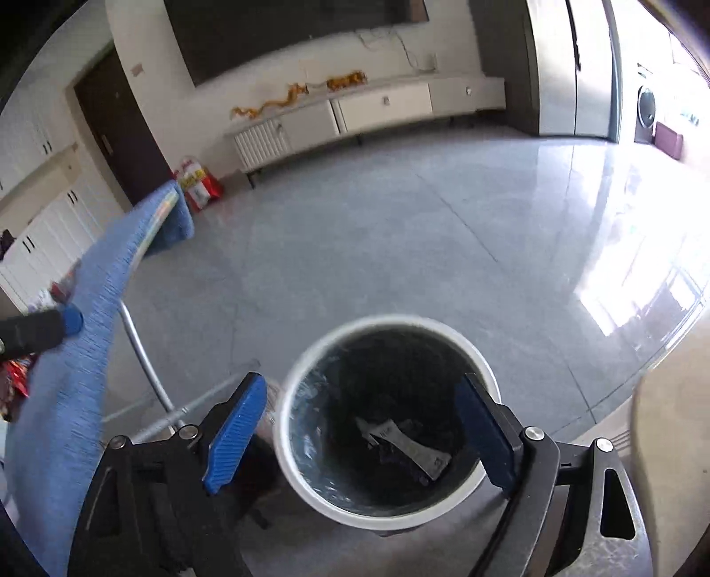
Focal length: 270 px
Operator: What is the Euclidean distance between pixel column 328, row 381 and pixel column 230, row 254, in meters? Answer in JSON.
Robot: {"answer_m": 0.907}
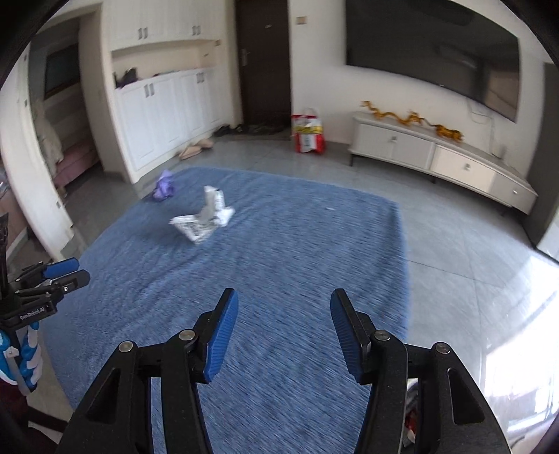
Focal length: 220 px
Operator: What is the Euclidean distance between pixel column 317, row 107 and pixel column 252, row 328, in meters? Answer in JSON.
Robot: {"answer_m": 1.897}
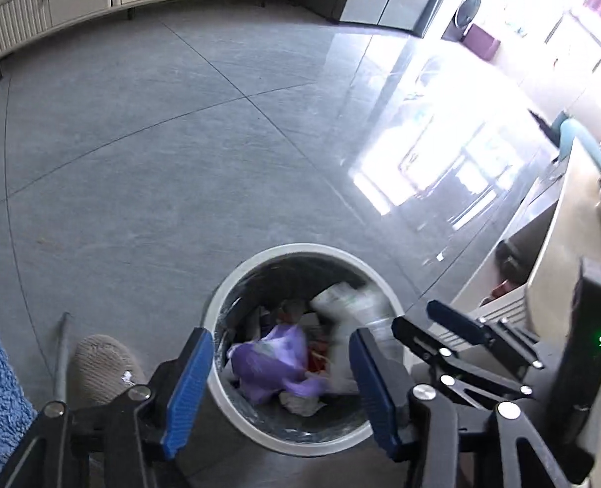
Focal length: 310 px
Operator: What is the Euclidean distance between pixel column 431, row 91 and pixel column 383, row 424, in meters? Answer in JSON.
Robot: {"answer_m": 1.648}
